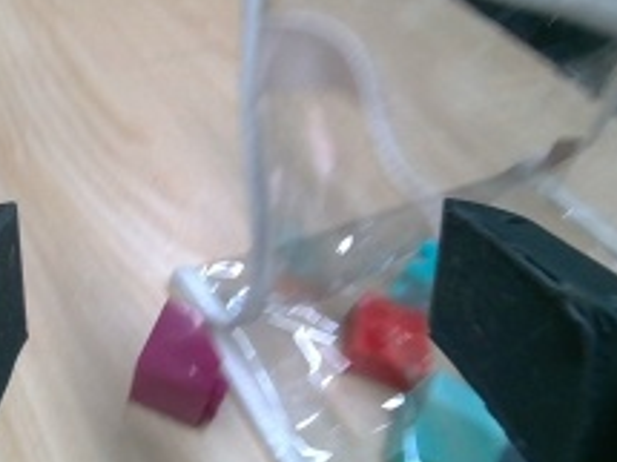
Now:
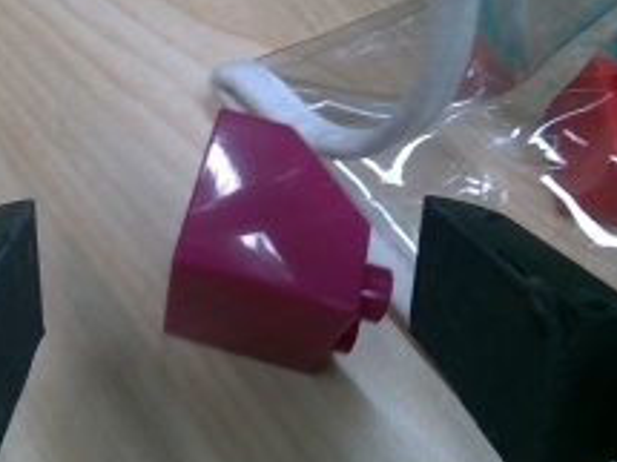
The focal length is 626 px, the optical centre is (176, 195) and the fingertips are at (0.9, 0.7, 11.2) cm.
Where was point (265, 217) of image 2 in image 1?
[180, 349]
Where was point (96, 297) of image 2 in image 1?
[97, 380]
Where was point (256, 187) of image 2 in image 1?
[181, 336]
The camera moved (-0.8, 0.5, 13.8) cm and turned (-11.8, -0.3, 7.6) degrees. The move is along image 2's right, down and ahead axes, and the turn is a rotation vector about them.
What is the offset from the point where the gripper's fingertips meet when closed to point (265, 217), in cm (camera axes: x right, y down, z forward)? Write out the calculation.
Match in image 1: (180, 349)
Lens distortion: small
With the camera's turn undone = (180, 349) rotated by (11.8, 0.3, -7.6) degrees = (194, 215)
Parallax in x = 194 - 265 = -71 px
Pixels from centre = 194 - 176 = 18 px
Depth = (focal length · move right - pixels from centre · move ahead) / parallax = (626 · (-0.8) - 18 · 13.8) / (-71) = (-500.8 - 248.4) / (-71) = -749.2 / (-71) = 10.6 cm
Right of the camera = (x - centre x) · depth / focal length = (265 - 176) · 10.6 / 626 = 1.5 cm
Down from the camera = (y - centre y) · depth / focal length = (217 - 195) · 10.6 / 626 = 0.4 cm
From the fingertips = (right, down, depth) - fingertips = (1.5, 0.4, 10.6) - (0.9, 0.7, 11.2) = (0.6, -0.3, -0.6) cm
Between the fingers? yes
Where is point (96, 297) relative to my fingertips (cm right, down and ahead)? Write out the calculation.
Match in image 1: (97, 380)
Lens distortion: small
With the camera's turn undone = (97, 380) rotated by (11.8, 0.3, -7.6) degrees = (119, 254)
Parallax in y = 254 - 297 = -43 px
Pixels from centre = 254 - 195 = 59 px
Depth = (focal length · move down - pixels from centre · move ahead) / parallax = (626 · 0.5 - 59 · 13.8) / (-43) = (313 - 814.2) / (-43) = -501.2 / (-43) = 11.7 cm
Right of the camera = (x - centre x) · depth / focal length = (96 - 176) · 11.7 / 626 = -1.5 cm
Down from the camera = (y - centre y) · depth / focal length = (297 - 195) · 11.7 / 626 = 1.9 cm
From the fingertips = (right, down, depth) - fingertips = (-1.5, 1.9, 11.7) - (0.9, 0.7, 11.2) = (-2.4, 1.2, 0.5) cm
Between the fingers? maybe
